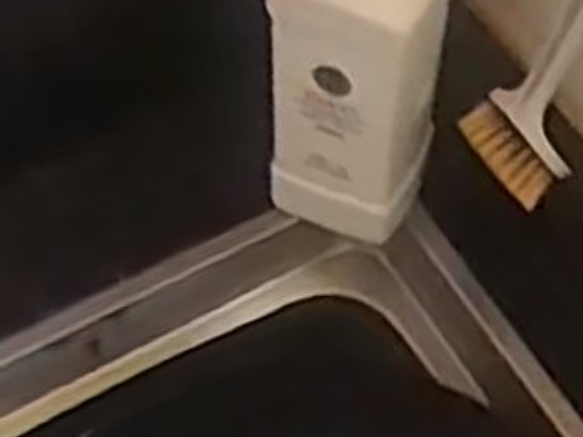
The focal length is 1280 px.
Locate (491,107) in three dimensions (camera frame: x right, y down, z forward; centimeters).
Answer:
(10.3, -5.7, 65.7)

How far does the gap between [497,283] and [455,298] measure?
0.089ft

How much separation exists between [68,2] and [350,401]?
29.4cm

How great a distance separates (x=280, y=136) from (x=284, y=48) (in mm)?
74

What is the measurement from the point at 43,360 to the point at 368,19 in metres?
0.282

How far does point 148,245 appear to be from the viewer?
863mm

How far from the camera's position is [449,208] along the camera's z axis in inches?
30.40

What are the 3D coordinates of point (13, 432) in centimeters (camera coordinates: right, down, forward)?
(-16.1, 12.4, 75.1)

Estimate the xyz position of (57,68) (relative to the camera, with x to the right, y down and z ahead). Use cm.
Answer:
(-14.6, -9.3, 79.5)

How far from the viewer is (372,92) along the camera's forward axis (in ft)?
2.162

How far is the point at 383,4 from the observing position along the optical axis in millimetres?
602

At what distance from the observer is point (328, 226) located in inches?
30.35

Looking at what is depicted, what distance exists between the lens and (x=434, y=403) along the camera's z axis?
27.52 inches

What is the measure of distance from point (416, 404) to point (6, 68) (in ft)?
1.051

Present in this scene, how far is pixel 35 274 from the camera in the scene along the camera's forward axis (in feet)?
2.770

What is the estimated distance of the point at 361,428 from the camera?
70.1 centimetres

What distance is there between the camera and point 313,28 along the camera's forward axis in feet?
2.059
